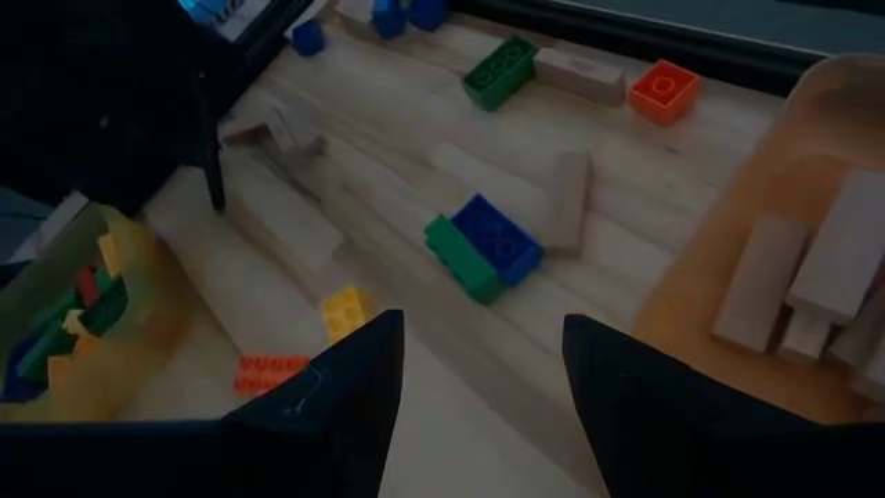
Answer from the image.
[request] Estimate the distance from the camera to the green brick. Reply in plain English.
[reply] Estimated at 37.4 centimeters.
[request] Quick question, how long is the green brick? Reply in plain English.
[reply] It measures roughly 7.0 centimeters.
